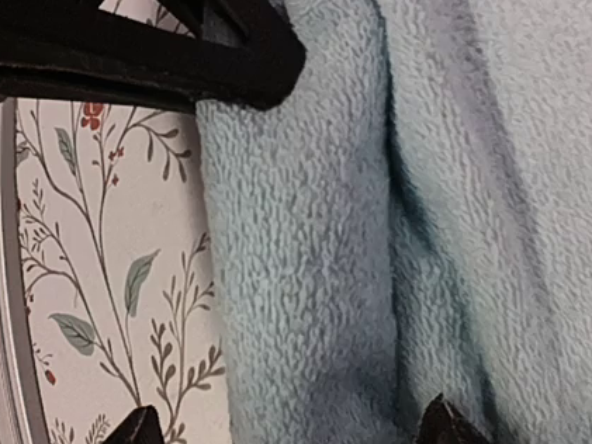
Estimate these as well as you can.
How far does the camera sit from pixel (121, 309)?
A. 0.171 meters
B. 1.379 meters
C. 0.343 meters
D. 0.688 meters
A. 0.171 meters
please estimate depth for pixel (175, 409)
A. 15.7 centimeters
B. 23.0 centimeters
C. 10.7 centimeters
A. 15.7 centimeters
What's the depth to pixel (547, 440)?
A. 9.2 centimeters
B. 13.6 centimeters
A. 9.2 centimeters
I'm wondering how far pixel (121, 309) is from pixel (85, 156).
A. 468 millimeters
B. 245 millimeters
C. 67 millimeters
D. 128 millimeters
C. 67 millimeters
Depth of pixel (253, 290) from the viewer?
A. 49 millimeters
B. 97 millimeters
B. 97 millimeters
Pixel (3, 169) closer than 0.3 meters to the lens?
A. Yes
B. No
A. Yes
